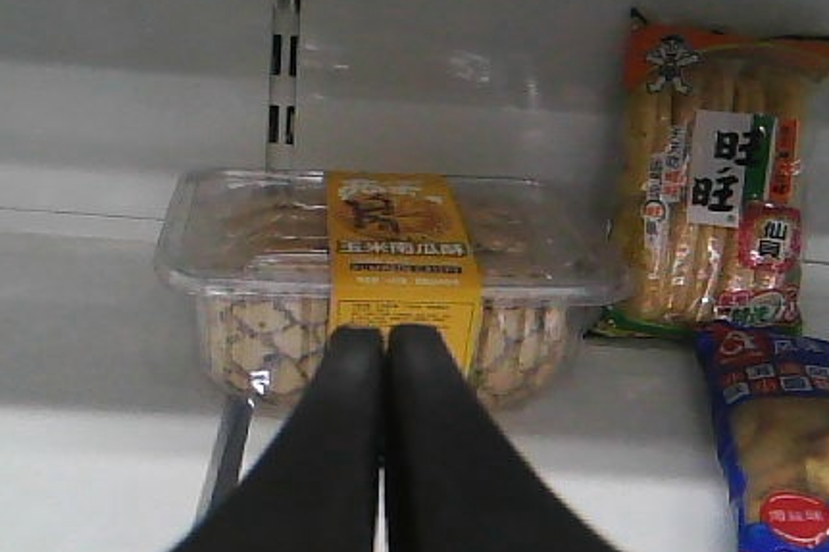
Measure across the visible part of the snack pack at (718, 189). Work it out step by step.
True span ≈ 17.9 cm
Endpoints: (705, 322), (734, 35)
Span in pixels = √((734 - 705)² + (322 - 35)²) = 288 px
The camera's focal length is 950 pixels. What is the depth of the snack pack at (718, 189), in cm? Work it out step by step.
Depth = focal length · true span / span in pixels = 950 · 17.9 / 288 = 59.0 cm
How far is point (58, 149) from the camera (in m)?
0.660
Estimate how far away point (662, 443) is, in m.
0.497
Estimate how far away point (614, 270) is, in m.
0.486
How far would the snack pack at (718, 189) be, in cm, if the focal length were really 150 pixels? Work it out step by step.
Depth = focal length · true span / span in pixels = 150 · 17.9 / 288 = 9.3 cm
